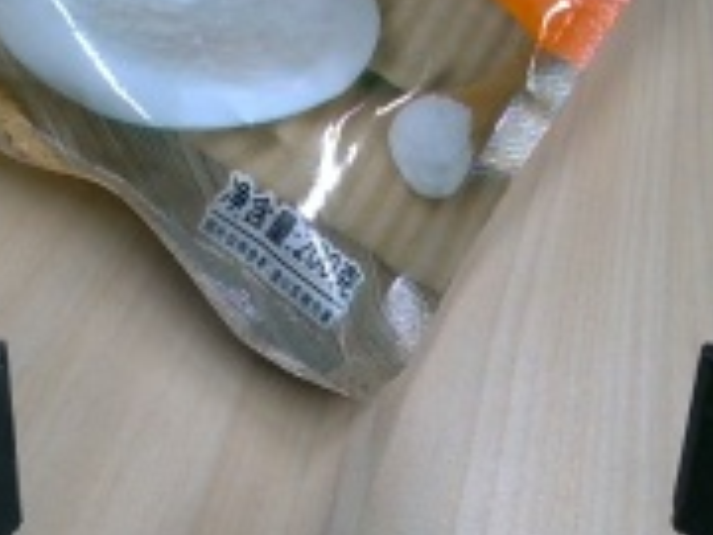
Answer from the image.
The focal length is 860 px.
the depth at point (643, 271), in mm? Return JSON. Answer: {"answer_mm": 213}
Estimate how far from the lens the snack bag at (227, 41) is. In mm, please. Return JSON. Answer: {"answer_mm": 181}
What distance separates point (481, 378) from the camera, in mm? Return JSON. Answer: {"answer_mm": 181}
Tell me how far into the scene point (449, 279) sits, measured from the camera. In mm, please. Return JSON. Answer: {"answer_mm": 185}
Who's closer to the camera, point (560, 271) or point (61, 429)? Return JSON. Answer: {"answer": "point (61, 429)"}
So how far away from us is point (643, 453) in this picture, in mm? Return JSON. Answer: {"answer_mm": 180}
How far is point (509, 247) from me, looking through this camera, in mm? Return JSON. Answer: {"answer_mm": 205}
